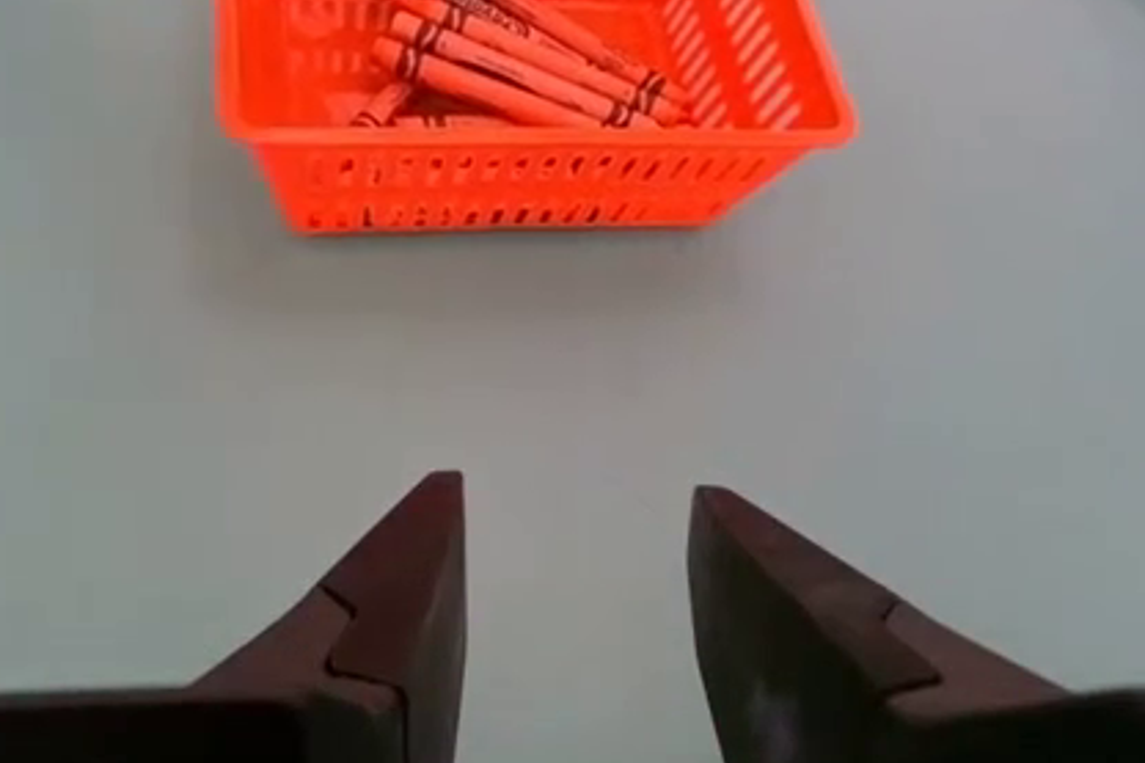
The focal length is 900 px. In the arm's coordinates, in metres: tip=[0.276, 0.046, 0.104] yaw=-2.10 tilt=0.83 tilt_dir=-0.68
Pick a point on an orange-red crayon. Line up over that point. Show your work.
Orange-red crayon: pixel (419, 67)
Spot straight below the gripper: (473, 660)
Error right in the picture ≈ -0.020 m
Error up in the picture ≈ 0.154 m
Picture right, in the arm's axes = (cos(yaw), sin(yaw)) = (cos(-2.10), sin(-2.10)) = (-0.505, -0.863)
Picture up, in the arm's axes = (-sin(yaw), cos(yaw)) = (0.863, -0.505)
Move = error right × picture right + error up × picture up = -0.020 × (-0.505, -0.863) + 0.154 × (0.863, -0.505) = (0.143, -0.061) m
Goal = tip + move = (0.276, 0.046) + (0.143, -0.061) = (0.419, -0.015) m
Length of the move = √(0.143² + (-0.061)²) = 0.155 m
Already lined up (within 0.02 m)? 0.155 ≥ 0.02, so no
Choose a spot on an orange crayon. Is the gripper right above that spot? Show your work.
Orange crayon: pixel (430, 9)
Spot straight below the gripper: (473, 660)
Error right in the picture ≈ -0.017 m
Error up in the picture ≈ 0.176 m
Picture right, in the arm's axes = (cos(yaw), sin(yaw)) = (cos(-2.10), sin(-2.10)) = (-0.505, -0.863)
Picture up, in the arm's axes = (-sin(yaw), cos(yaw)) = (0.863, -0.505)
Move = error right × picture right + error up × picture up = -0.017 × (-0.505, -0.863) + 0.176 × (0.863, -0.505) = (0.160, -0.074) m
Goal = tip + move = (0.276, 0.046) + (0.160, -0.074) = (0.436, -0.028) m
Length of the move = √(0.160² + (-0.074)²) = 0.176 m
Lined up (within 0.02 m)? 0.176 ≥ 0.02, so no
